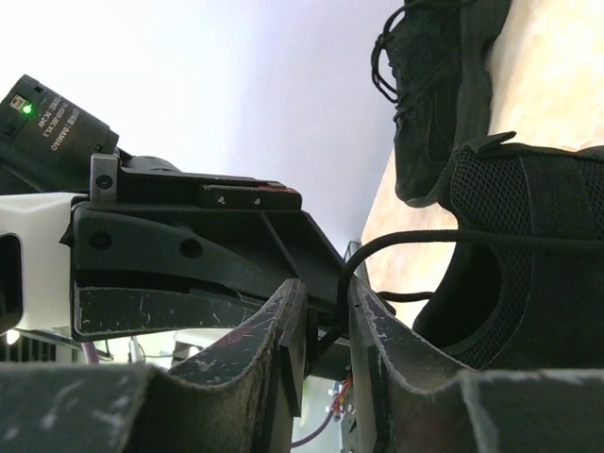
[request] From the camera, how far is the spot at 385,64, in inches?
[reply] 18.5 in.
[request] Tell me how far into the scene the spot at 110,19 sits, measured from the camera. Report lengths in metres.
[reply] 0.713 m.
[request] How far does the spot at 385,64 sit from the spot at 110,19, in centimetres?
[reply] 51.0 cm.
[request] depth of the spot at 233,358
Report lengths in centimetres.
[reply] 7.7 cm.
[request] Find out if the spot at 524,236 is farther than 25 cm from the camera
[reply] No.
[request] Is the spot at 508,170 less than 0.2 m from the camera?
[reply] Yes.
